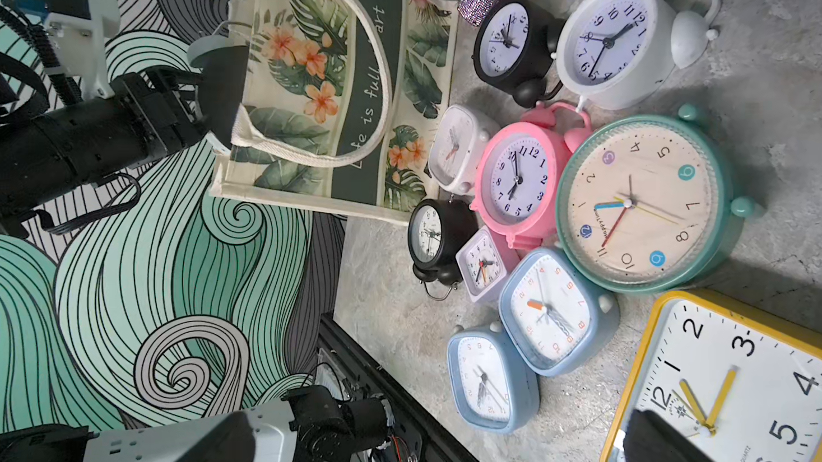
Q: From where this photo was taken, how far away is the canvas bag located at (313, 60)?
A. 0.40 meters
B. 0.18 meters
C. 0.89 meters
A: A
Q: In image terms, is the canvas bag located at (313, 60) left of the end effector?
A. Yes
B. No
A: A
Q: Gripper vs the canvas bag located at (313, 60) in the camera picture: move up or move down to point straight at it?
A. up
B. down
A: A
